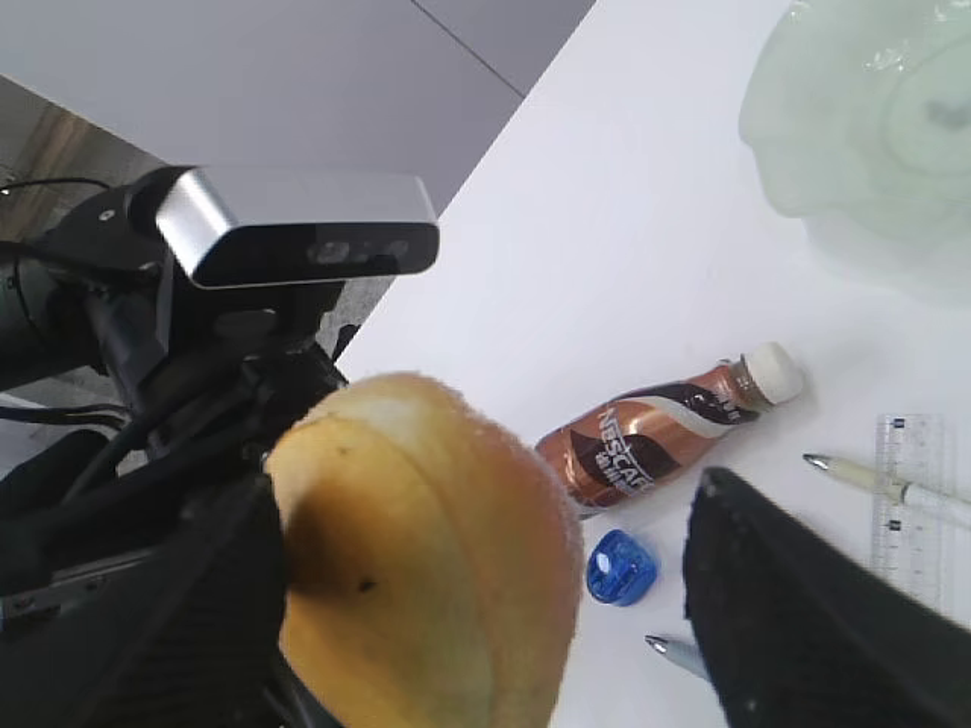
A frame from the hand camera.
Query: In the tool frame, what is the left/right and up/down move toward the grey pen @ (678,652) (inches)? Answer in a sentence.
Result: Adjust 4.4 inches right and 10.1 inches down.
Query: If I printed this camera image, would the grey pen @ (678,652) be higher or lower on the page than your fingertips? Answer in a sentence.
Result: In the camera image, the grey pen @ (678,652) appears lower than the fingertips.
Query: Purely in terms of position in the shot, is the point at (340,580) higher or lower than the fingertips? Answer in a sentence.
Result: In the shot, the point at (340,580) appears lower than the fingertips.
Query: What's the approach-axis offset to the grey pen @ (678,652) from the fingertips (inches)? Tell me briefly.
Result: 7.9 inches.
